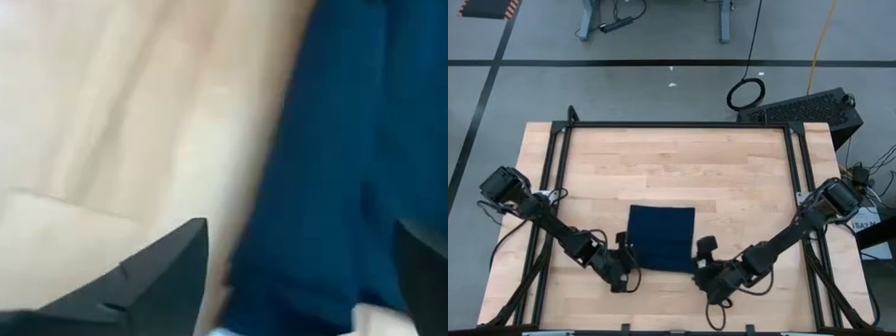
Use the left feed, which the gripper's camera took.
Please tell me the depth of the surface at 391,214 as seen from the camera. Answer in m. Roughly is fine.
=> ~0.17 m
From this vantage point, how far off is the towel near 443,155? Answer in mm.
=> ~184 mm
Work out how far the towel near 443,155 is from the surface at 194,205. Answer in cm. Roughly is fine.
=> ~13 cm
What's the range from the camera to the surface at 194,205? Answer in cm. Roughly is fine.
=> ~15 cm
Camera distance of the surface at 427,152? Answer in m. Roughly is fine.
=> ~0.18 m
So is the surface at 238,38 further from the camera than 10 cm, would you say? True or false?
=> True
